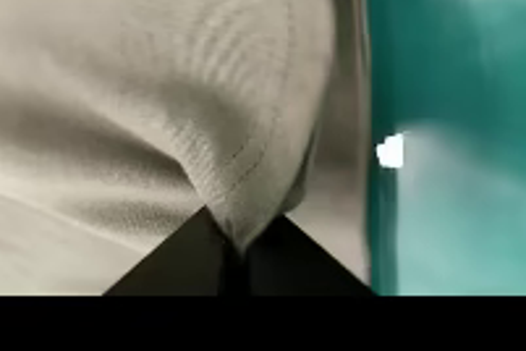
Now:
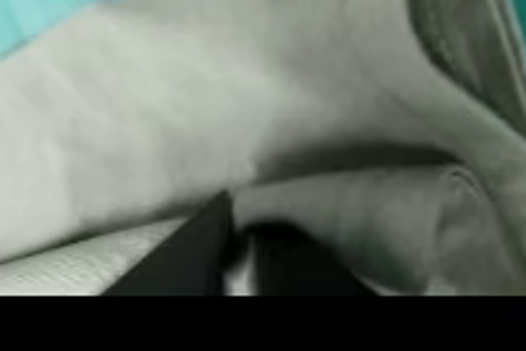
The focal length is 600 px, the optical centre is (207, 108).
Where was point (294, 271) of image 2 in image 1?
on the gripper
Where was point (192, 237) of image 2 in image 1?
on the gripper
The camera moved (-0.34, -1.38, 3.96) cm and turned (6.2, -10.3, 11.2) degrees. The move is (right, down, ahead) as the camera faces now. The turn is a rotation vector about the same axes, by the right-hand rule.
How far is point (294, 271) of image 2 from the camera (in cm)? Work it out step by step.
In image 1: it moves with the camera, so can't triangulate
Depth by eye ≈ 11.5 cm
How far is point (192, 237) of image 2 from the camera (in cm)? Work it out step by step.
In image 1: it moves with the camera, so can't triangulate
Depth by eye ≈ 13.3 cm
